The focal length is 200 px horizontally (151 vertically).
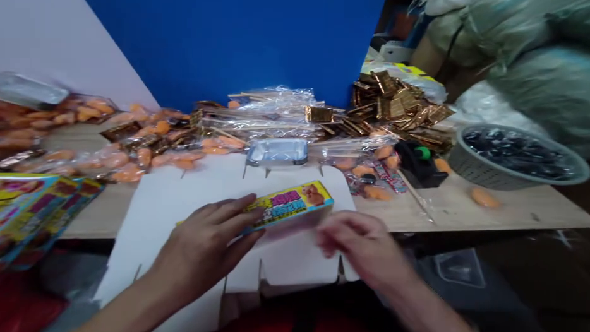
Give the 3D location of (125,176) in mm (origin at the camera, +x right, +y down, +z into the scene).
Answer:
(-377, 28, 453)

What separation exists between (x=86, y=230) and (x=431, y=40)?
178.8 cm

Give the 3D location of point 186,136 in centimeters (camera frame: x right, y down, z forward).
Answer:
(-29.3, -10.6, 52.9)

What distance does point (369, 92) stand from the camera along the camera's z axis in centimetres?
56.6

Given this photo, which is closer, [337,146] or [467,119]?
[337,146]

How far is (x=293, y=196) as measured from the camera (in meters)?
0.286

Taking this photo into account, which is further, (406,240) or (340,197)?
(406,240)

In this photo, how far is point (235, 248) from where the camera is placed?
0.751 feet

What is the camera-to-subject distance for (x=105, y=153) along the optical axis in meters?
0.480

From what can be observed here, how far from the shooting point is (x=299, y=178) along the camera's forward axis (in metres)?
0.466

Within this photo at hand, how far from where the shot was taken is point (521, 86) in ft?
2.190

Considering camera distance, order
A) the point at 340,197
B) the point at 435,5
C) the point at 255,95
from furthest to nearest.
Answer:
1. the point at 435,5
2. the point at 255,95
3. the point at 340,197

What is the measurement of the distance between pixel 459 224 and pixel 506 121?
69.2cm

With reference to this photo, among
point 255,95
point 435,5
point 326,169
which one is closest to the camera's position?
point 326,169

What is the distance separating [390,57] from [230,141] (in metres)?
1.642

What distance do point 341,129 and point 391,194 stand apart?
0.248 metres

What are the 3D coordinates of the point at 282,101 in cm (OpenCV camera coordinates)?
(-3.5, -24.1, 53.2)

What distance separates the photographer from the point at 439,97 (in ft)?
2.350

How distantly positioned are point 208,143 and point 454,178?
64.0 centimetres

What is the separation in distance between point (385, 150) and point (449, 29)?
3.482 feet

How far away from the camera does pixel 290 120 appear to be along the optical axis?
1.642 ft

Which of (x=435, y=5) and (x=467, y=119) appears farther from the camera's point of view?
(x=435, y=5)

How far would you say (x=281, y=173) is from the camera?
0.470m
